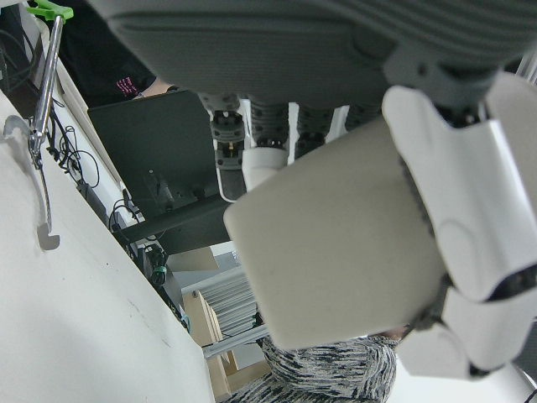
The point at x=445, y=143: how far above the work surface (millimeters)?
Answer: Its height is 257 mm.
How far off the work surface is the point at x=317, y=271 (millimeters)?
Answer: Its height is 232 mm.
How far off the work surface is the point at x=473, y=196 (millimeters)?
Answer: It's 258 mm up.
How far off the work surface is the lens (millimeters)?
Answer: The camera is at 211 mm.
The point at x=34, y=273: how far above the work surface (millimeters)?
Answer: It's 0 mm up.
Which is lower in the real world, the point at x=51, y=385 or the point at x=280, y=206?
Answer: The point at x=51, y=385 is lower.
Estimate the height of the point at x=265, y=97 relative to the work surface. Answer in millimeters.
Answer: It's 232 mm up.
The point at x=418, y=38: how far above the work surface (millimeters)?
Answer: It's 252 mm up.
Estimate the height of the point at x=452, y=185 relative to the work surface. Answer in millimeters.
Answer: It's 256 mm up.
